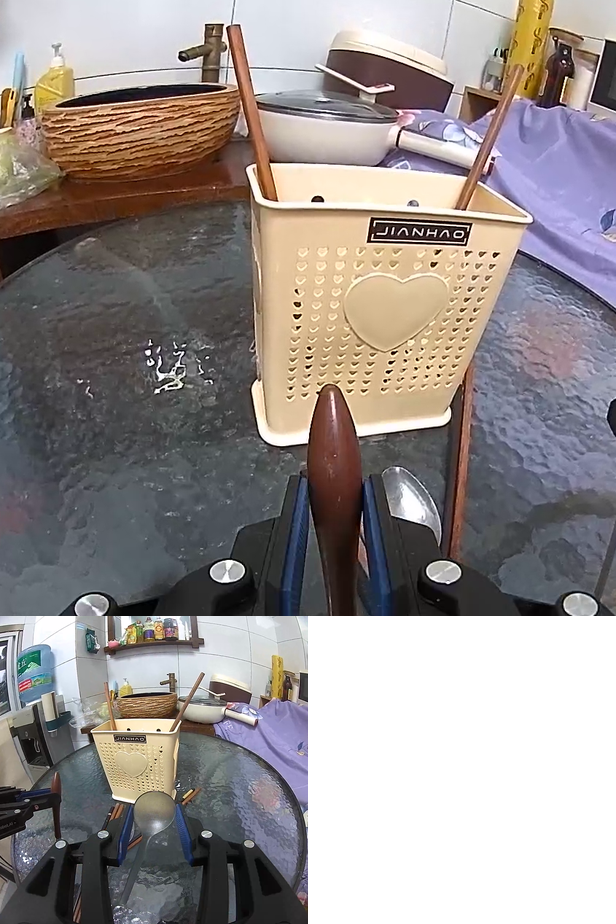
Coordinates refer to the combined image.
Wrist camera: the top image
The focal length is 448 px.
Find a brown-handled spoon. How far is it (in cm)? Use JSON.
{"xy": [335, 501], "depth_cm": 11.3}
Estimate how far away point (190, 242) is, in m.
0.490
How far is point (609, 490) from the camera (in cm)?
27.6
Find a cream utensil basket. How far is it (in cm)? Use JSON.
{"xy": [382, 312], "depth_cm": 22.6}
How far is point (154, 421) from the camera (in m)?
0.281
